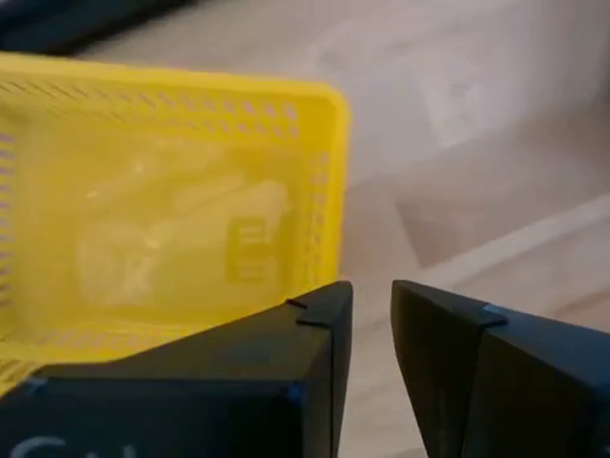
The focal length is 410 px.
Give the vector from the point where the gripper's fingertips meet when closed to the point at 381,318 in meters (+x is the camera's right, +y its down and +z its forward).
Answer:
(0.018, 0.021, 0.080)

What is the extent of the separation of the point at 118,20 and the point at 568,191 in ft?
0.70

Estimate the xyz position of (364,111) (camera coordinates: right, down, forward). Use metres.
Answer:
(0.027, -0.052, 0.182)

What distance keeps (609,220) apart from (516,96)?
0.07 meters

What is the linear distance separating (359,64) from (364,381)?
144 mm

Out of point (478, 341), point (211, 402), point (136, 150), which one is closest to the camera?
point (211, 402)

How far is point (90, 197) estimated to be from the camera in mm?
181

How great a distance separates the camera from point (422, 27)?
178mm

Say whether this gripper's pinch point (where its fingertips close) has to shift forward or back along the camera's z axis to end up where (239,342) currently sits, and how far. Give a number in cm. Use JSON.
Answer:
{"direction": "back", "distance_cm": 5.5}

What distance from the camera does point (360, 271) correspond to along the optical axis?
187mm

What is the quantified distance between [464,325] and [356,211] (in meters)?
0.12

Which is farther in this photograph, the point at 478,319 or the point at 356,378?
the point at 356,378

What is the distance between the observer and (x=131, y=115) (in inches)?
6.50

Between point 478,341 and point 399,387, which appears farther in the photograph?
point 399,387

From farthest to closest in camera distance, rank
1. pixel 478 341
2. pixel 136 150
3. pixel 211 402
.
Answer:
pixel 136 150, pixel 478 341, pixel 211 402

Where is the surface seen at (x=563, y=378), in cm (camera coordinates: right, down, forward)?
(2.6, 1.5, 4.0)

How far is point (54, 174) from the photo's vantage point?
0.592ft

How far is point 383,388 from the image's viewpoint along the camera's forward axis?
190 mm

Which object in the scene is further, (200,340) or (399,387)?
(399,387)

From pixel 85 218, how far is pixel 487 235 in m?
0.18

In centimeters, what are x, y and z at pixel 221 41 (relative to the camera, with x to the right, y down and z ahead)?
(-3.6, -8.2, 18.2)

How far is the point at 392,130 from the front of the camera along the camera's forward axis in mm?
182

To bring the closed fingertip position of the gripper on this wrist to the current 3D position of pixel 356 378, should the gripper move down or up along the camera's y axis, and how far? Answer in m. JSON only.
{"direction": "down", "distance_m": 0.050}

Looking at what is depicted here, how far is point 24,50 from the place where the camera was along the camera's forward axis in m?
0.18

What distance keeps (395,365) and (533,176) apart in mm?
108

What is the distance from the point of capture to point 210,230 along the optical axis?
0.597ft

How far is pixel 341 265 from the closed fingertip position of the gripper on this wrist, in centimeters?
7.9
